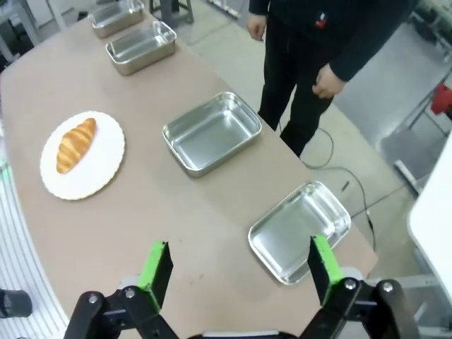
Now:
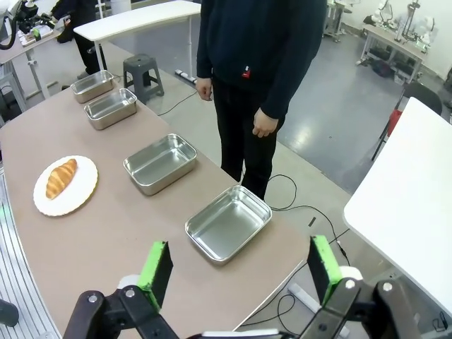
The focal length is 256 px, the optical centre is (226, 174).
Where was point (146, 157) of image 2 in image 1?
[192, 121]
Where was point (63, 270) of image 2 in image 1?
[85, 273]
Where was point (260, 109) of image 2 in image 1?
[328, 66]
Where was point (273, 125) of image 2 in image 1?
[341, 87]
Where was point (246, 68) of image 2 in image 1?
[322, 16]
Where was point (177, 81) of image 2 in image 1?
[208, 9]
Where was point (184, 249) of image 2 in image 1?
[241, 256]
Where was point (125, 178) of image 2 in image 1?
[162, 147]
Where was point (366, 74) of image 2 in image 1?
[408, 32]
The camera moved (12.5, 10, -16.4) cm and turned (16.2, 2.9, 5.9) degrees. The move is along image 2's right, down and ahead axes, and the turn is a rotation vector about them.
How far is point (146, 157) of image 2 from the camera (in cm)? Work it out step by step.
Same point in image 1: (192, 121)
Lens distortion: small
Without the rotation = (192, 121) rotated by (-16.2, -2.9, -5.9) degrees = (178, 198)
Shift in y = 198 − 157 = 41 px
Pixels from centre = 198 − 174 = 24 px
Depth = (focal length × move down − pixels from centre × move ahead) ÷ shift = (256 × 10 − 24 × (-16.4)) ÷ 41 = (2560 − (-393.6)) ÷ 41 = 2953.6 ÷ 41 = 72.0 cm
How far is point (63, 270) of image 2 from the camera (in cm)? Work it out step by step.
Same point in image 1: (85, 273)
Lens distortion: too large to triangulate
Depth by eye ≈ 49.9 cm
